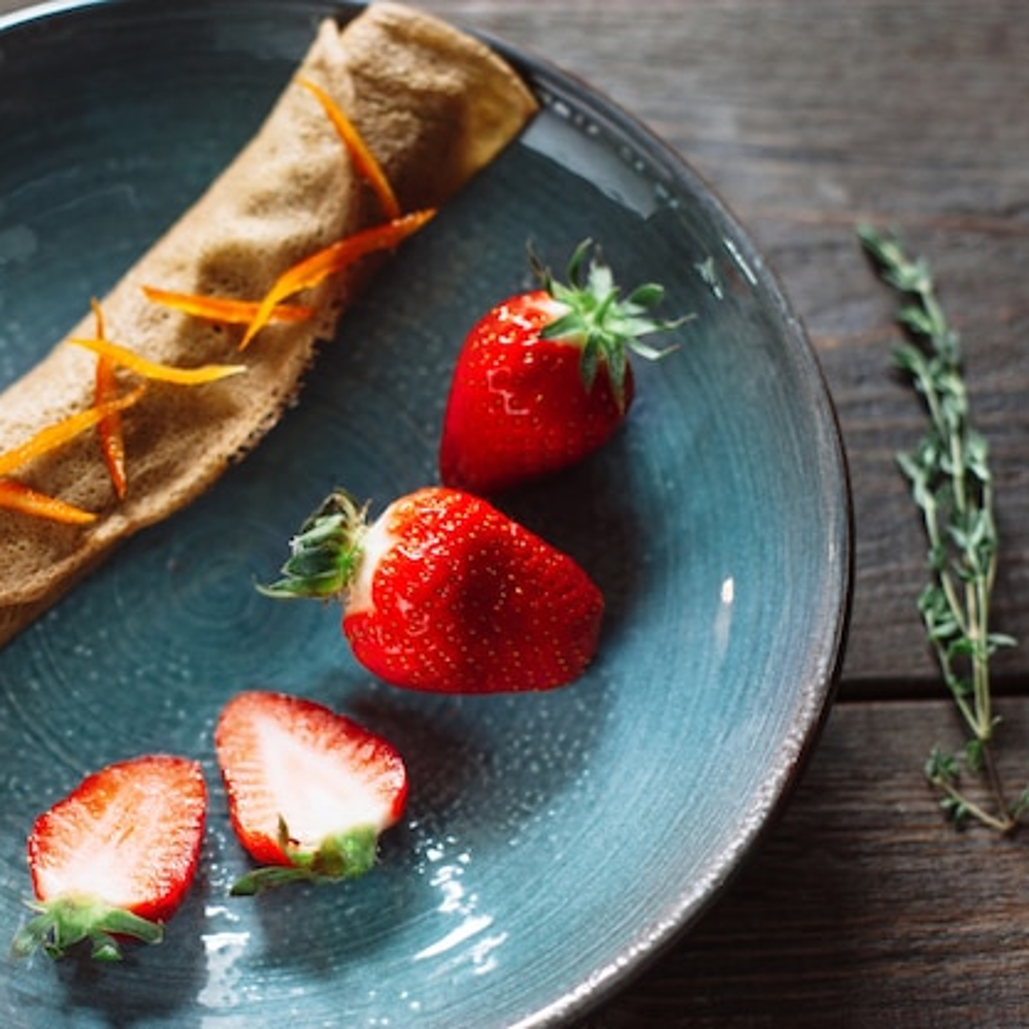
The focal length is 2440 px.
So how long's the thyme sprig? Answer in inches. 4.4 inches
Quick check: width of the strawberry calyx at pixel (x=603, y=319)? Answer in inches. 1.2 inches
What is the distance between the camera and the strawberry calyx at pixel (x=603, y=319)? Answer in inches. 16.3 inches
